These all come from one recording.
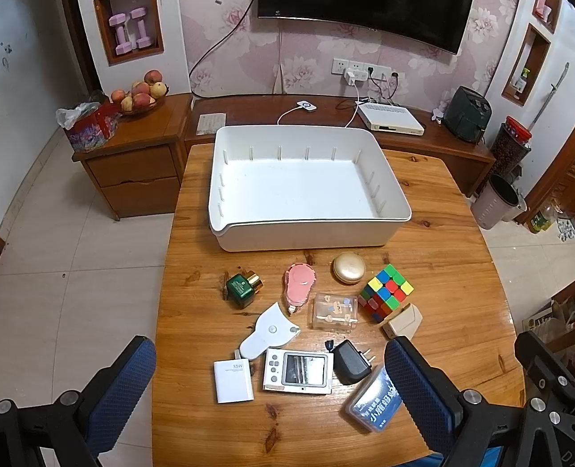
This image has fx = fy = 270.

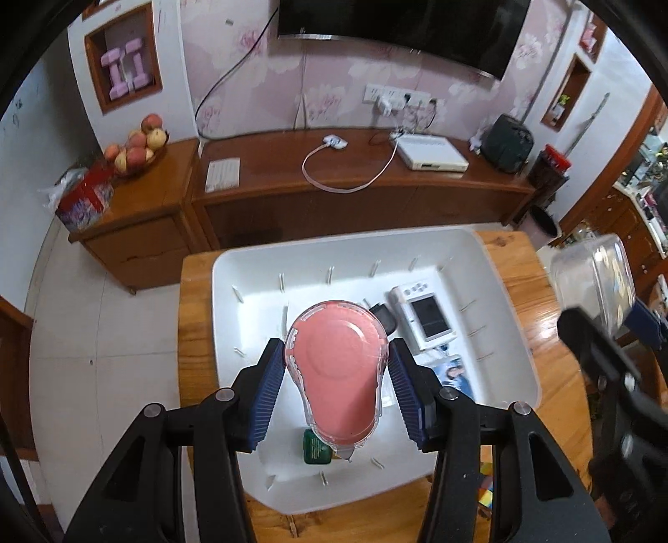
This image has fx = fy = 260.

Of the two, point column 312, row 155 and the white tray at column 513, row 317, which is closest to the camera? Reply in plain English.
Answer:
Looking at point column 312, row 155 and the white tray at column 513, row 317, the camera sits closer to the white tray at column 513, row 317.
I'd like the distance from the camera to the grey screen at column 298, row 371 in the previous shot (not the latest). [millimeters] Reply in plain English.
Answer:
As far as I can tell, the grey screen at column 298, row 371 in the previous shot (not the latest) is 314 millimeters from the camera.
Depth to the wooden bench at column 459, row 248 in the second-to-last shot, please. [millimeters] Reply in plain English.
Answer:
As far as I can tell, the wooden bench at column 459, row 248 in the second-to-last shot is 484 millimeters from the camera.
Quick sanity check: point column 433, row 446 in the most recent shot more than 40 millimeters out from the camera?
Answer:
yes
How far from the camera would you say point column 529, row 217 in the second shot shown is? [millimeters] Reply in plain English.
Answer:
From where the picture was taken, point column 529, row 217 in the second shot shown is about 1116 millimeters away.
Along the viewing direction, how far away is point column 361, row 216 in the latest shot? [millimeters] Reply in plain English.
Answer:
Point column 361, row 216 in the latest shot appears at a camera distance of 1041 millimeters.
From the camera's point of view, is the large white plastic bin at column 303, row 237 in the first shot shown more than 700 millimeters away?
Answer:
no
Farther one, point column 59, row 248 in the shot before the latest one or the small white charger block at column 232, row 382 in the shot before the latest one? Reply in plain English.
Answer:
Of point column 59, row 248 in the shot before the latest one and the small white charger block at column 232, row 382 in the shot before the latest one, the more distant from the viewpoint is point column 59, row 248 in the shot before the latest one.
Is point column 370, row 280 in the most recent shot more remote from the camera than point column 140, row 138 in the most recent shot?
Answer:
no
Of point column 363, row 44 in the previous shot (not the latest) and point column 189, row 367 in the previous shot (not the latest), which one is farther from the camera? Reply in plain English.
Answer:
Ranking point column 189, row 367 in the previous shot (not the latest) and point column 363, row 44 in the previous shot (not the latest) by depth, the farther comes out as point column 363, row 44 in the previous shot (not the latest).
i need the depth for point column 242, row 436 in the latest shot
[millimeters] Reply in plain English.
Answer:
The camera sees point column 242, row 436 in the latest shot at a depth of 61 millimeters.
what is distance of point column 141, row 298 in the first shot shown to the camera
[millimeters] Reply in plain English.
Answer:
Measured from the camera, point column 141, row 298 in the first shot shown is 1013 millimeters away.
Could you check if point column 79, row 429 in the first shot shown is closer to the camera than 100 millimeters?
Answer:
yes
